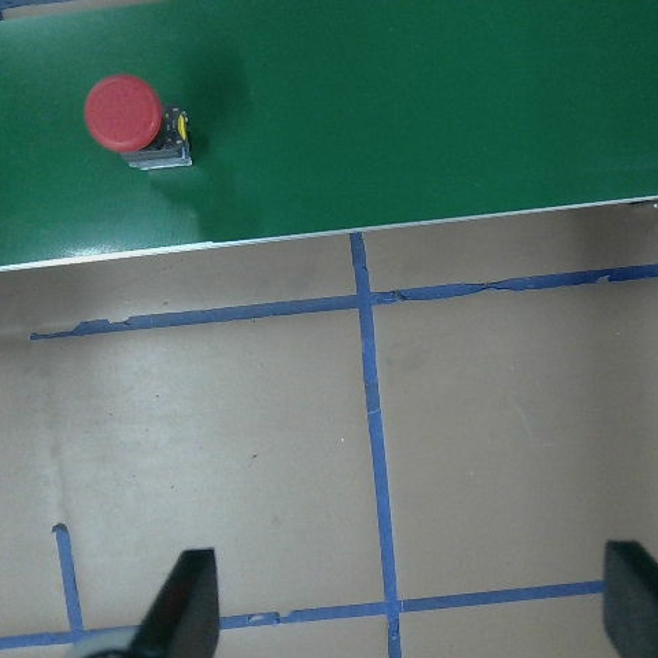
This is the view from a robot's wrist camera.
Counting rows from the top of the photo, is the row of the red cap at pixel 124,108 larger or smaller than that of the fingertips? The row number is smaller for the red cap at pixel 124,108.
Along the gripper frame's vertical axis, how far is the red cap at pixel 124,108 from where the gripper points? Move the gripper 0.153 m up.
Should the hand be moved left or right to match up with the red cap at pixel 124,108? Looks like left.
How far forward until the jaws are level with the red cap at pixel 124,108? Roughly 0.193 m ahead of the tips.
